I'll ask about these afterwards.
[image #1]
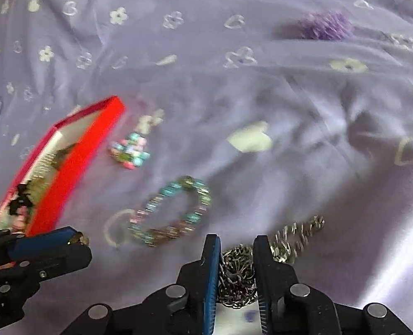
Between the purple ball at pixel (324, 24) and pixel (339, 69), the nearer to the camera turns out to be pixel (339, 69).
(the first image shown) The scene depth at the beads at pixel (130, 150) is 26.7 centimetres.
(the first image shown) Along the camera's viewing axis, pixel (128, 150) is 27.1 centimetres out.
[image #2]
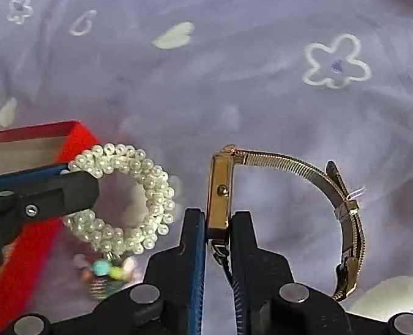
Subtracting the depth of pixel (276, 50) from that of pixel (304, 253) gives -7.6 centimetres.
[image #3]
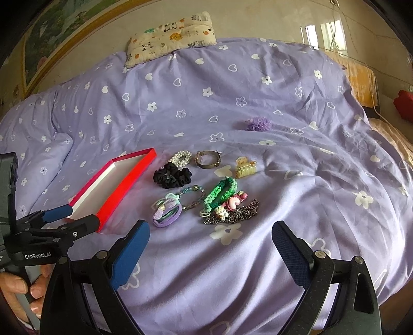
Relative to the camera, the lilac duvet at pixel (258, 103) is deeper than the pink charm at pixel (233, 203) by 31.6 centimetres.
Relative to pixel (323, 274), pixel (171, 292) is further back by 9.0 centimetres.
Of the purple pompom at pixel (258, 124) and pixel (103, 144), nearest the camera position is the purple pompom at pixel (258, 124).
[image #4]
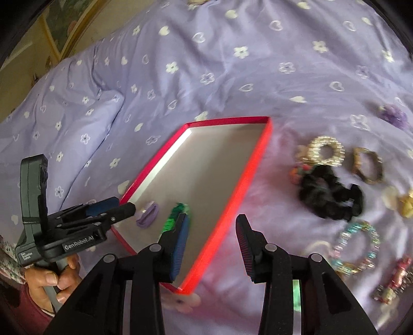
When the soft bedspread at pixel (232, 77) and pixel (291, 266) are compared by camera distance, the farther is the soft bedspread at pixel (232, 77).
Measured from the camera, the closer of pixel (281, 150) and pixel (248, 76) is pixel (281, 150).
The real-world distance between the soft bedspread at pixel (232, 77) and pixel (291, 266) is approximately 47.4 centimetres.
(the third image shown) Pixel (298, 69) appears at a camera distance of 45.9 centimetres.
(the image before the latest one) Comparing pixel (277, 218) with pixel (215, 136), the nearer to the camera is pixel (277, 218).
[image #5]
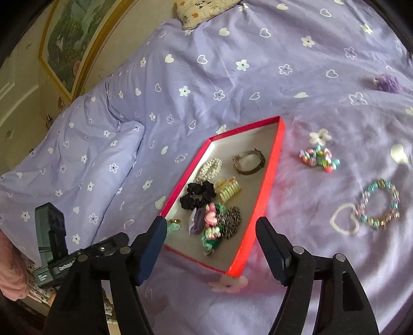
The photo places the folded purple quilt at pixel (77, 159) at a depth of 61.3 centimetres.
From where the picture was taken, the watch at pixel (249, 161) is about 28.8 centimetres away.
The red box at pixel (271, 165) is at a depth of 21.2 centimetres.
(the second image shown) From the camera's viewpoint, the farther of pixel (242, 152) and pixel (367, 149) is pixel (367, 149).
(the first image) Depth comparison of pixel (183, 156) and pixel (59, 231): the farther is pixel (183, 156).
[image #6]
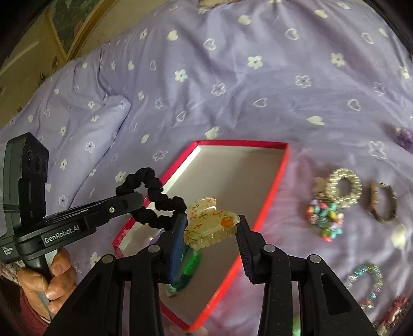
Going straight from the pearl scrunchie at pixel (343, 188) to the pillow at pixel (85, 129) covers 81.7 centimetres.
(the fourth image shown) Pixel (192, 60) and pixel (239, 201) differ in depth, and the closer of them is pixel (239, 201).
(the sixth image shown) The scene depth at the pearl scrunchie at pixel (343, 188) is 16.2 centimetres.
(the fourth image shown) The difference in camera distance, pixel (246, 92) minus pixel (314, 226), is 20.9 centimetres.
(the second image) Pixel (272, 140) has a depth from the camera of 21.0 centimetres.
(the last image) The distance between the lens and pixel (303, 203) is 18.2 centimetres.
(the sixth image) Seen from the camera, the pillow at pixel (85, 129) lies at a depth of 49.9 centimetres.
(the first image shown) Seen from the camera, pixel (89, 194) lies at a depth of 26.3 centimetres.
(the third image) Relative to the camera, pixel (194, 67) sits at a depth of 54.9 centimetres.
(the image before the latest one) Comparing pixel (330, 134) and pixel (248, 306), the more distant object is pixel (330, 134).
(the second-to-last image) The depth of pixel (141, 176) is 56.6 centimetres.
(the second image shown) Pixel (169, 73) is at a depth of 27.8 centimetres.
